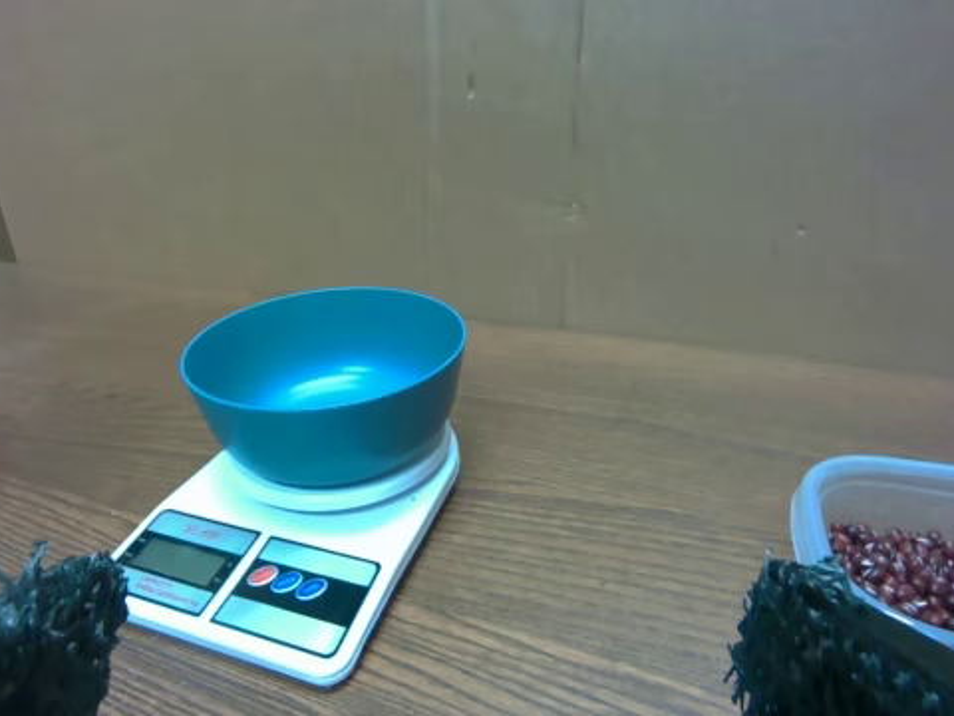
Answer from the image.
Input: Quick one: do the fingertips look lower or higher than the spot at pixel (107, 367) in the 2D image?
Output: lower
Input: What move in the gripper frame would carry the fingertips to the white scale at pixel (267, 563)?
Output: 9.1 centimetres left, 16.6 centimetres down, 18.6 centimetres forward
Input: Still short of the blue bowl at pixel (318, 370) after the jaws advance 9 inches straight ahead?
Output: yes
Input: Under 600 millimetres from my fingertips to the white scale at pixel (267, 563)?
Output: yes
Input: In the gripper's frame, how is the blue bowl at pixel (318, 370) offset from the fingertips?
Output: 9.0 centimetres left, 13.2 centimetres down, 34.5 centimetres forward
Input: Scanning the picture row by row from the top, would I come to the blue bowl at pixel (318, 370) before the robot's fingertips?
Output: yes
